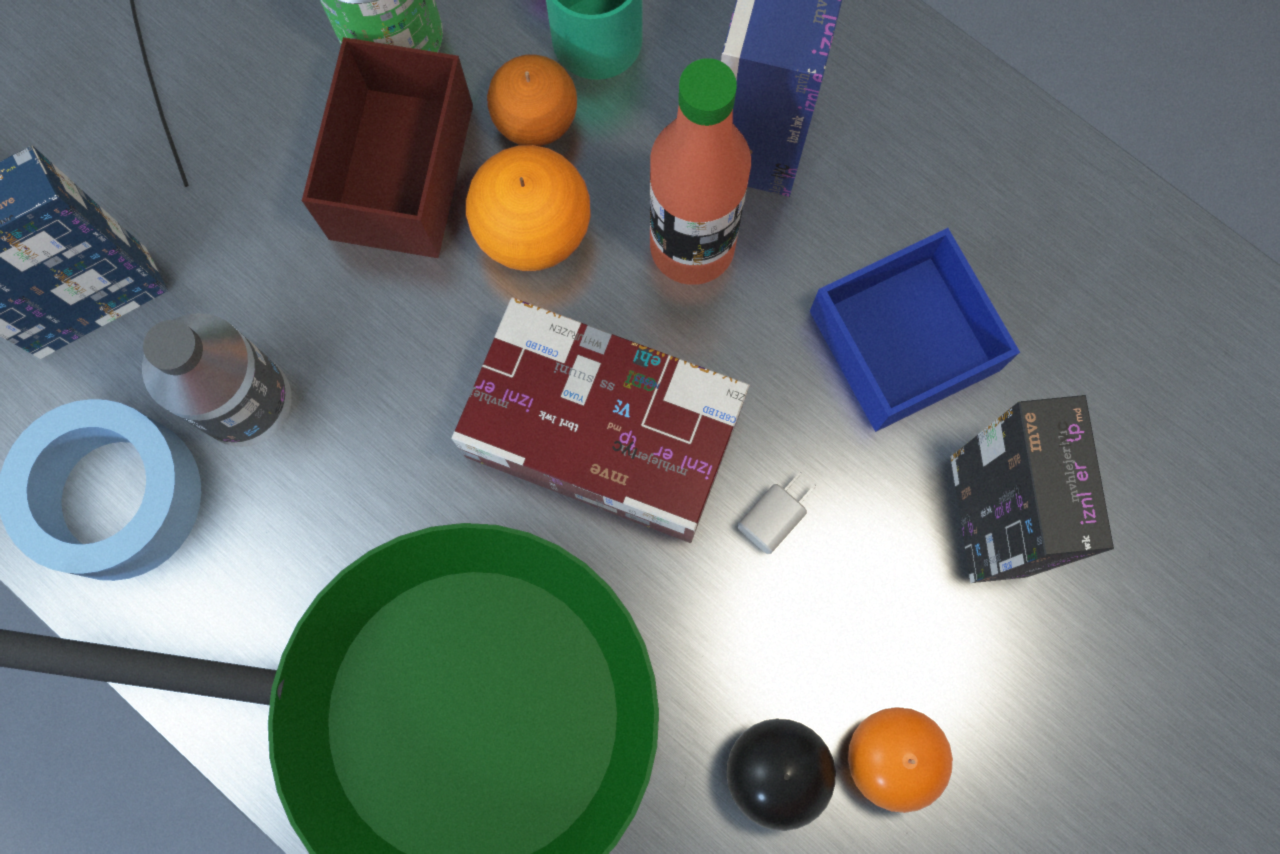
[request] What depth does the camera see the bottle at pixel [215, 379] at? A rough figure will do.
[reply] Estimated at 740 millimeters.
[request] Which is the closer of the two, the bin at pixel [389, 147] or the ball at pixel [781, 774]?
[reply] The ball is closest.
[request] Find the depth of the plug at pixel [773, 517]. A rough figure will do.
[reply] Depth: 804 millimeters.
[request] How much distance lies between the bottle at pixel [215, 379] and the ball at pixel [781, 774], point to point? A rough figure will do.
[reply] Roughly 410 millimeters.
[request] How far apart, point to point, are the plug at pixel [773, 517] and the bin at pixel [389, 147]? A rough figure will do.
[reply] Straight line: 380 millimeters.
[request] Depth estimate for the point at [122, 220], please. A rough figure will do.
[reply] It's about 878 millimeters away.
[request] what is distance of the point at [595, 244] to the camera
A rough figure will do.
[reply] It's 871 millimeters away.
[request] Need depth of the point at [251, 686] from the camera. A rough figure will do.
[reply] It's roughly 761 millimeters from the lens.
